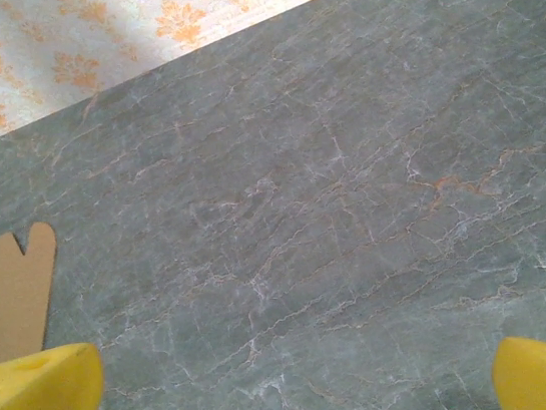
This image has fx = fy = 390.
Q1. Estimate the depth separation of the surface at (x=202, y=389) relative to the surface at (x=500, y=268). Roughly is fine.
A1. 41 millimeters

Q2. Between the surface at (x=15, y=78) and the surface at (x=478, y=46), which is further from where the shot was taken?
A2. The surface at (x=15, y=78)

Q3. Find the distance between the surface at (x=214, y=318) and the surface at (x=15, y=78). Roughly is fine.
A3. 390 millimeters

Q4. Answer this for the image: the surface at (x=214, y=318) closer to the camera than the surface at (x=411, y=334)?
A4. No

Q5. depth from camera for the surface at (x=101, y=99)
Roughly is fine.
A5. 490 millimeters

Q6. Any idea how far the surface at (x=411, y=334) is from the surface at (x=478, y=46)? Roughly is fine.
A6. 238 millimeters

